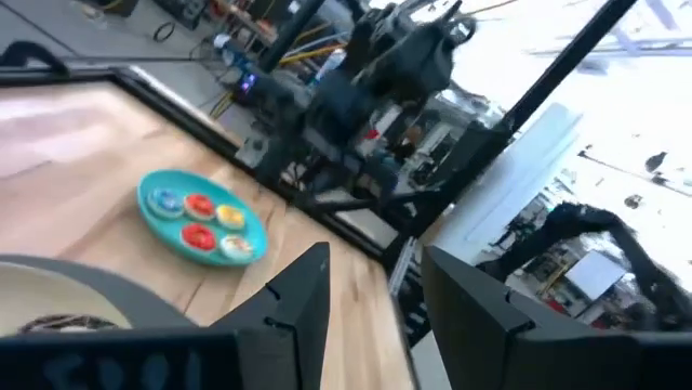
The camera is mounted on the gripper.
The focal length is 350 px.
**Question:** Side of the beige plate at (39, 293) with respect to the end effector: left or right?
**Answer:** left

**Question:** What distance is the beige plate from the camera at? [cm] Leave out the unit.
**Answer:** 27.4

